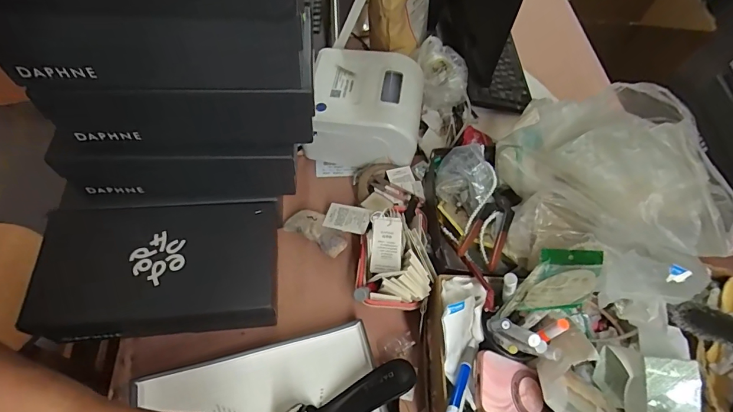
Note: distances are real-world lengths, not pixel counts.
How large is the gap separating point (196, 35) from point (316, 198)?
14.55 inches

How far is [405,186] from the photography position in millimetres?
700

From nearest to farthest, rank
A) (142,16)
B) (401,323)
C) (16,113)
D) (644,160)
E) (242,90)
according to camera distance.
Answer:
1. (142,16)
2. (242,90)
3. (644,160)
4. (401,323)
5. (16,113)

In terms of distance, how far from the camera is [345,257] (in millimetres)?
657

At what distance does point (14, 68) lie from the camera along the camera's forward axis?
406mm

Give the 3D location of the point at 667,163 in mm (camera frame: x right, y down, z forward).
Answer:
(370, -52, 513)

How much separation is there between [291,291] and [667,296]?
0.476 m

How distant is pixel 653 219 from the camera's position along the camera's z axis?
505 millimetres

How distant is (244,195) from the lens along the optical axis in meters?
0.597

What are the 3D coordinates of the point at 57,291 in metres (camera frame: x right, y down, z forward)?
(-0.376, 0.104, 0.508)

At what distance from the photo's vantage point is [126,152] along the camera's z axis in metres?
0.513

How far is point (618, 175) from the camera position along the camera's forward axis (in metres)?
0.544

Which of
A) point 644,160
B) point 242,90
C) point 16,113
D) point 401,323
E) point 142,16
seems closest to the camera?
point 142,16

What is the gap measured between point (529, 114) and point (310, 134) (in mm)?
348

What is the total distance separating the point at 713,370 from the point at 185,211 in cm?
71.5

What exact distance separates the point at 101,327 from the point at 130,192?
18.0 cm

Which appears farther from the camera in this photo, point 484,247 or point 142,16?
point 484,247

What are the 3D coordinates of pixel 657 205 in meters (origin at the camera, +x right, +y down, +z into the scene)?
(0.349, -0.001, 0.501)

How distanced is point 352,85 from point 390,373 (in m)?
0.448

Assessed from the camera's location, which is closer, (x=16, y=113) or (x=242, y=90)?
(x=242, y=90)

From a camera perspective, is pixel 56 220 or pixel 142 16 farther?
pixel 56 220

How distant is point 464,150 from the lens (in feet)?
2.094

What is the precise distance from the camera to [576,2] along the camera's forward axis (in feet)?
5.636
